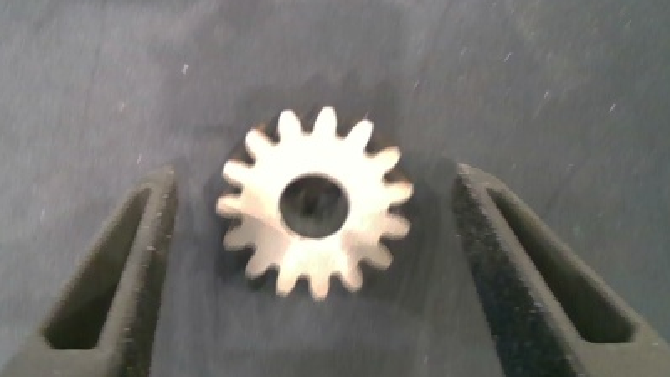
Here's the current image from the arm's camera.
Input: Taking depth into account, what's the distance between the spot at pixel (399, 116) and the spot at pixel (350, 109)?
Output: 12 mm
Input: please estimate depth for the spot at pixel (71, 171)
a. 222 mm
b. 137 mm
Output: b
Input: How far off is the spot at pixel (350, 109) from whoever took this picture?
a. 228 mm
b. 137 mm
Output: b
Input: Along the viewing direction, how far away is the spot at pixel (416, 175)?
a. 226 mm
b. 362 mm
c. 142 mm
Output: c
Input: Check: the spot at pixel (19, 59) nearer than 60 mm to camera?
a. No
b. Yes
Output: a
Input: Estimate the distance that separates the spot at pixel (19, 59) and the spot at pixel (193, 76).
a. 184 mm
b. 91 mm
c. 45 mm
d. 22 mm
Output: c
